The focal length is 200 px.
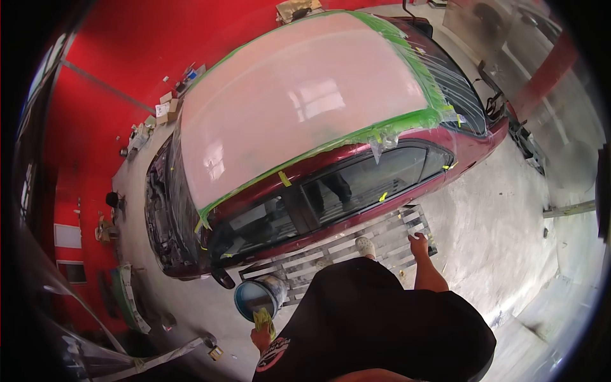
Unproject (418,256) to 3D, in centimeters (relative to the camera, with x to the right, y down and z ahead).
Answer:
(33.8, 19.3, 53.3)

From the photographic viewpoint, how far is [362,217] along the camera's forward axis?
4.536 ft

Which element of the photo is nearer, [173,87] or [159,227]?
[159,227]

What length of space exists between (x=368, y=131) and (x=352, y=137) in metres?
0.069

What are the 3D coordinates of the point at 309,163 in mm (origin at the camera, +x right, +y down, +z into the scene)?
(-7, -128, 801)

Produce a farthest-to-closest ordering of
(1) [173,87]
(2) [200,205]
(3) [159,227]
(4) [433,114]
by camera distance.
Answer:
1. (1) [173,87]
2. (3) [159,227]
3. (2) [200,205]
4. (4) [433,114]

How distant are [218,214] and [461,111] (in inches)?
57.68

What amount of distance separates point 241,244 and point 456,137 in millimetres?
1783

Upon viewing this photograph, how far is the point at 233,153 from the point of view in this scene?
1048mm

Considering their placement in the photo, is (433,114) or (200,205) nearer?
(433,114)

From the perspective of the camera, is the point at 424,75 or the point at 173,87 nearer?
the point at 424,75

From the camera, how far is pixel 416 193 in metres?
1.196

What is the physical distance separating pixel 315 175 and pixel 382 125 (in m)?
0.356

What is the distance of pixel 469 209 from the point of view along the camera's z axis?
1.870m

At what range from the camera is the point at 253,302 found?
48.14 inches

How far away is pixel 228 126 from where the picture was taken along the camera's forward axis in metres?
1.018

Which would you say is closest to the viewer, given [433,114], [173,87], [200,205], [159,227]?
[433,114]

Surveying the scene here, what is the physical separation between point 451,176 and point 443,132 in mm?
480

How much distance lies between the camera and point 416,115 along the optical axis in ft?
2.345

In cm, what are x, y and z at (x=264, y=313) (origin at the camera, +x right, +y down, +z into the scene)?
(-17.9, 45.6, 63.9)

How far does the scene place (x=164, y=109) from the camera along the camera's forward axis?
316.7 centimetres

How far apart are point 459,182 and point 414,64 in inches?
72.15

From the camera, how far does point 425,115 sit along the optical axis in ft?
2.337
